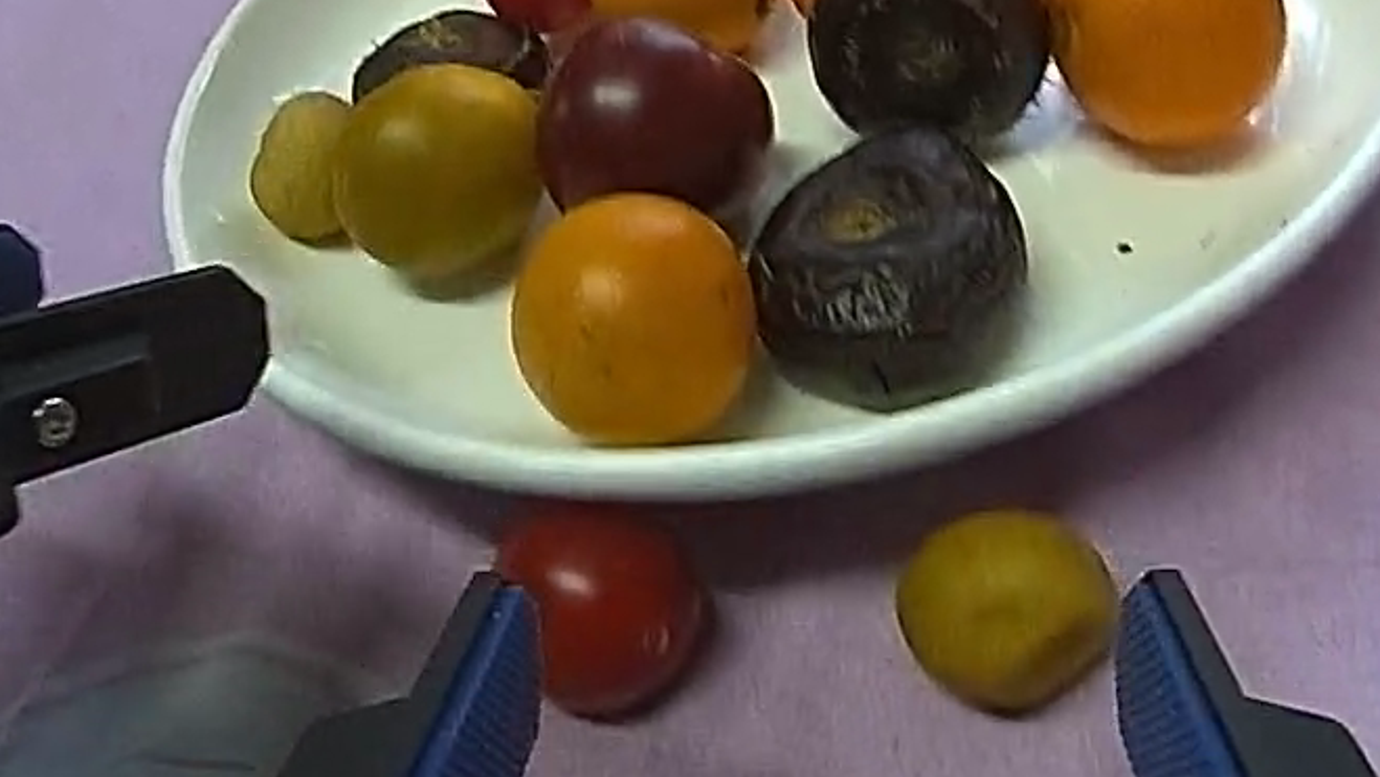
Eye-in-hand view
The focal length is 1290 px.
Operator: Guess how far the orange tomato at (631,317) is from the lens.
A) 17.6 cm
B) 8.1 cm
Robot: A)
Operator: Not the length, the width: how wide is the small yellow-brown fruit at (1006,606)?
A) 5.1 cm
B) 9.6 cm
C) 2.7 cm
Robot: C)
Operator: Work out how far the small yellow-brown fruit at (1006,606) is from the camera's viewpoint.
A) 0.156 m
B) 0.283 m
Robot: A)
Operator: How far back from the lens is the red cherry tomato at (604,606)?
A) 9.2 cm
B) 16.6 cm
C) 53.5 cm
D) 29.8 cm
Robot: B)
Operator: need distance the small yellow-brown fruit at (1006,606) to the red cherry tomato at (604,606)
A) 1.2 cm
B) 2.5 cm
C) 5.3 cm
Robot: C)
